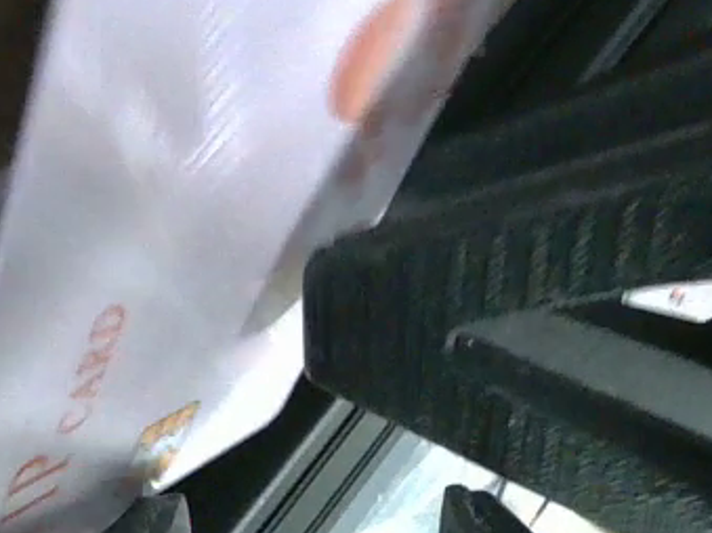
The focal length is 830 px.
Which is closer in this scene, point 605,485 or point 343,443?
point 605,485

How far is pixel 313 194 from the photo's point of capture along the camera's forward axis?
0.09 meters

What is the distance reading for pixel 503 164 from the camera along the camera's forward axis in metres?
0.10

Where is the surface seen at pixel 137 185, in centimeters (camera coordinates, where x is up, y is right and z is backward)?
(0.6, -1.7, -6.4)

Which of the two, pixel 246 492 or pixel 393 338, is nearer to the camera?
pixel 393 338

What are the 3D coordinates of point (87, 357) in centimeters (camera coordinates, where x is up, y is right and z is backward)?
(-0.8, -2.3, -7.1)

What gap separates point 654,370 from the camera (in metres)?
0.11

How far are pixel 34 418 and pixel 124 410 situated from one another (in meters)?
0.01

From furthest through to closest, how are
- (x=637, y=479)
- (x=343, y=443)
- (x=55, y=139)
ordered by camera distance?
1. (x=343, y=443)
2. (x=637, y=479)
3. (x=55, y=139)

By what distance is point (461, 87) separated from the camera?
0.11 meters

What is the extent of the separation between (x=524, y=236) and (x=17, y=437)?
47 mm

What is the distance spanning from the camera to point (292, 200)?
3.41 inches

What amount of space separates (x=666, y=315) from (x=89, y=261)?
0.269ft

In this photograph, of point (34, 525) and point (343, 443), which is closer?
point (34, 525)

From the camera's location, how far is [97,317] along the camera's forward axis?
0.07 m

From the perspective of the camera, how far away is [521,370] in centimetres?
8.5

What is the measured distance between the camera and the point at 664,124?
0.09 m

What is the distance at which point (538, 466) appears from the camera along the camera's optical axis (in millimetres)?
82

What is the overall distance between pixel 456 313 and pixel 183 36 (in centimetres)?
3.6

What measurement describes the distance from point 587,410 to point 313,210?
36mm

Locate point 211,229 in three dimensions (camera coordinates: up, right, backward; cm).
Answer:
(0.3, -1.4, -7.7)

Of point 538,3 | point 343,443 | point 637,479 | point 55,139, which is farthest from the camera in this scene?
point 343,443
